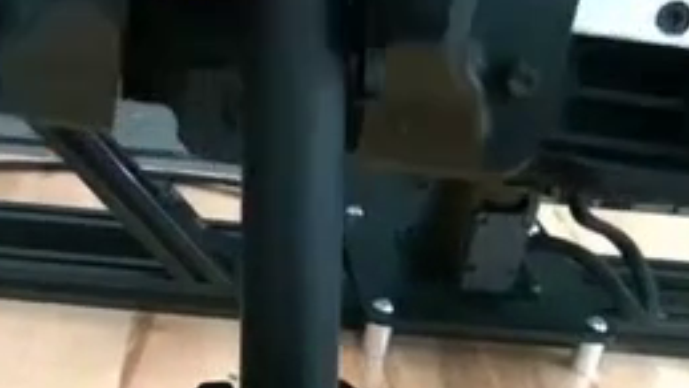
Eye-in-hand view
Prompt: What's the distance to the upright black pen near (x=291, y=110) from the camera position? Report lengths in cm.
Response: 8.3

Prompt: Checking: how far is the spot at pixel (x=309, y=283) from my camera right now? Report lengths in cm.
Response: 8.5

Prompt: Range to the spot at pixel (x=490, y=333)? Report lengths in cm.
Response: 44.6

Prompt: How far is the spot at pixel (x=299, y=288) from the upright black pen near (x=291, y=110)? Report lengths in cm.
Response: 1.7

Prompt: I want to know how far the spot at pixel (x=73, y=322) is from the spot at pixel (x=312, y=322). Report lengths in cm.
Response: 35.0

